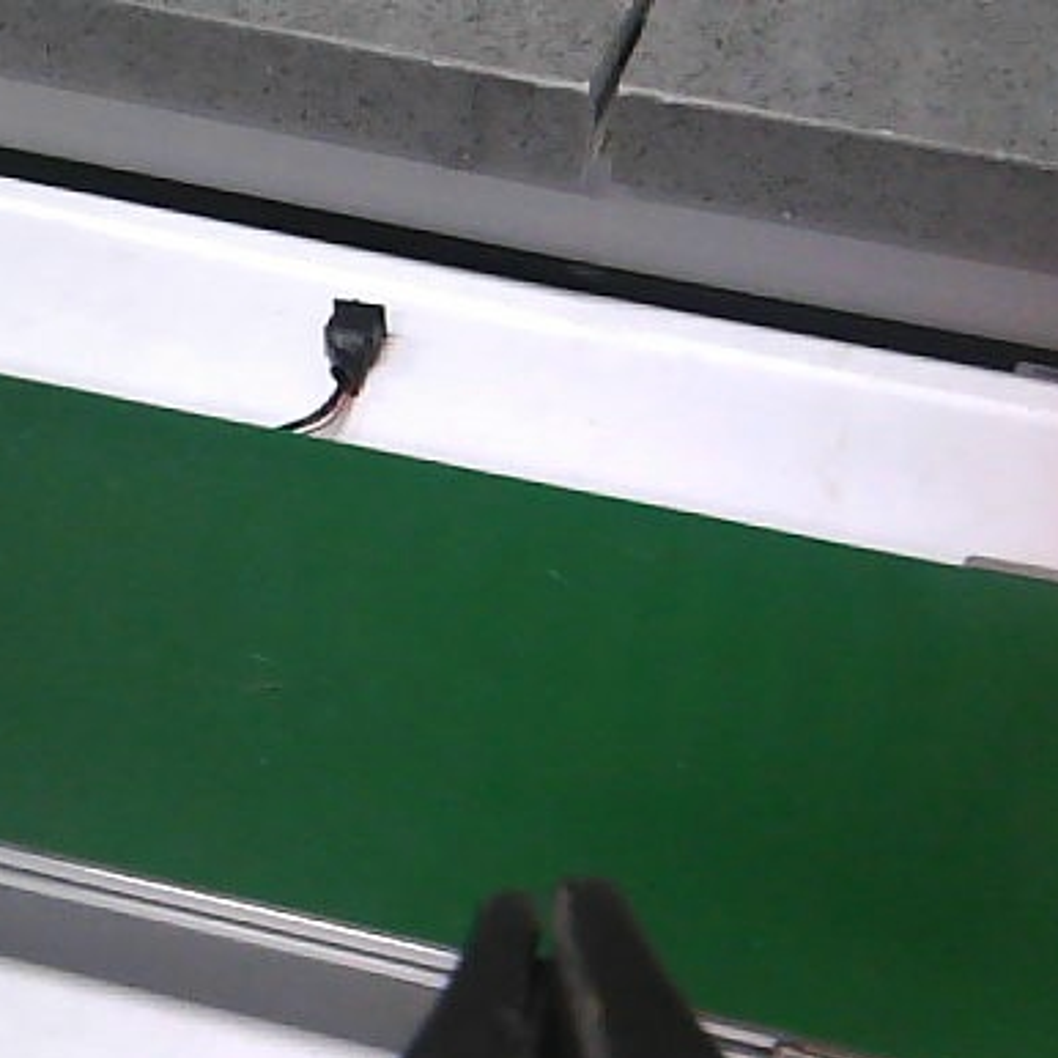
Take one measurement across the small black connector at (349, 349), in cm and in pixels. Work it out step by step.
Physical span ≈ 3.3 cm
Opposite edges: (338, 382), (366, 304)
Span in pixels = sqrt((366 - 338)^2 + (382 - 304)^2) = 83 px
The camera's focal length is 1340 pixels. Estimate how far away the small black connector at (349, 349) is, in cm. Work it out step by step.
Depth = focal length * physical span / span in pixels = 1340 * 3.3 / 83 = 53.3 cm
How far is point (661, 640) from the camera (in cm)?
35.0
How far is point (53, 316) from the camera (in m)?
0.517
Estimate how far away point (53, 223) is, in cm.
54.5
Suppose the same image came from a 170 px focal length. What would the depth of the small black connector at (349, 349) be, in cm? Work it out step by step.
Depth = focal length * physical span / span in pixels = 170 * 3.3 / 83 = 6.8 cm
